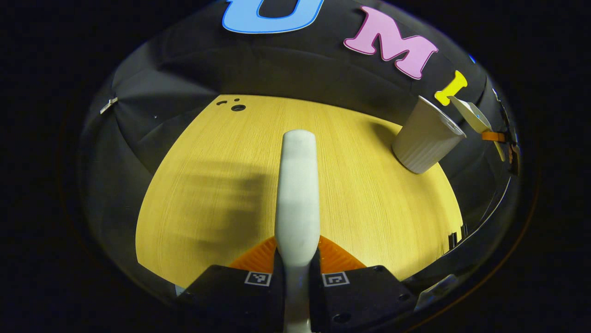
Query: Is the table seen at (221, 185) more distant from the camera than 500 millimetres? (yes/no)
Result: no
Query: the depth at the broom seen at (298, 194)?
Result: 116 millimetres
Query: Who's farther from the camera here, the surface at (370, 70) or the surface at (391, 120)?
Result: the surface at (391, 120)
